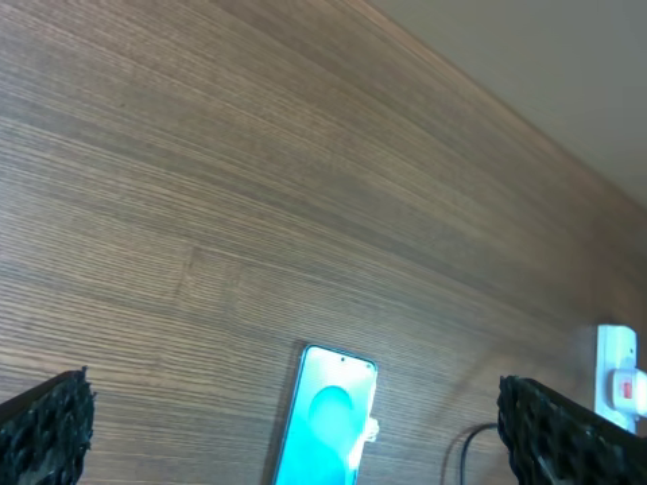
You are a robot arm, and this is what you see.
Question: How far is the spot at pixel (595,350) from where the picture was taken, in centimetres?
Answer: roughly 56.5 cm

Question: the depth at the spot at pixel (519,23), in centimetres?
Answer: roughly 41.9 cm

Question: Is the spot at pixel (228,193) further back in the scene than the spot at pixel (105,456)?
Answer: yes

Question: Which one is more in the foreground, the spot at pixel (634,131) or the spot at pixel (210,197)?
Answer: the spot at pixel (210,197)

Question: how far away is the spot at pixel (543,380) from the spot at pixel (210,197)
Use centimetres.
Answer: roughly 41.9 cm

